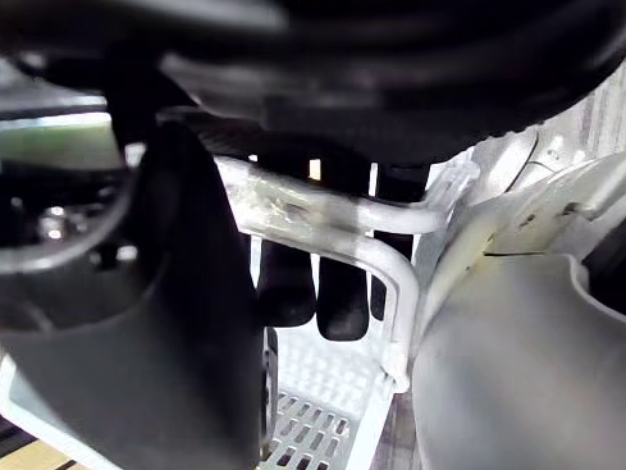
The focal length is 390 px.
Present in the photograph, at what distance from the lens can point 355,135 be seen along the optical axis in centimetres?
6.4

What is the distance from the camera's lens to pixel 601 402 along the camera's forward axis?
0.318ft

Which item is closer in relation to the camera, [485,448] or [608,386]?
[608,386]

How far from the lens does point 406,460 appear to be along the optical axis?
74.3 cm

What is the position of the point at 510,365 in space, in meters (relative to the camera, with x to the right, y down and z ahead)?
(0.073, 0.049, 0.138)

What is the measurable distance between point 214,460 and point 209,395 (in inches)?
0.67

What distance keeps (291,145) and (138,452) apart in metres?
0.057

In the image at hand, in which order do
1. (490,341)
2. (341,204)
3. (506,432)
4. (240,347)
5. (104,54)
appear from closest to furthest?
(104,54) → (240,347) → (341,204) → (506,432) → (490,341)

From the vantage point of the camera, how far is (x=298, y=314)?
0.108m

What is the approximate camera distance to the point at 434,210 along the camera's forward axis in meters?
0.090

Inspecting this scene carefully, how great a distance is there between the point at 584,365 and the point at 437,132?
0.309 feet

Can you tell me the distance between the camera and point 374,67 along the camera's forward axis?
0.160ft

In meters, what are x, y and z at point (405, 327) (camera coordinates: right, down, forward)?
(0.025, 0.025, 0.105)

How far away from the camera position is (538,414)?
0.113 metres

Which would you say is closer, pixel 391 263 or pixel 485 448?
pixel 391 263

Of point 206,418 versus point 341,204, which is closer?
point 206,418

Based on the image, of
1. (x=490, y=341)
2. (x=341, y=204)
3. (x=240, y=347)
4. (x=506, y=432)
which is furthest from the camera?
(x=490, y=341)

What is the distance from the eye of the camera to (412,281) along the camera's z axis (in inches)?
3.92

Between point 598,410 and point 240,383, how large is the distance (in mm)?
94

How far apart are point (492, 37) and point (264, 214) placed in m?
0.062

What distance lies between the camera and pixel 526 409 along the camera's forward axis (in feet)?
0.388

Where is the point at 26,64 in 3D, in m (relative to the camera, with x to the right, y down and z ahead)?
(-0.034, -0.020, 0.049)
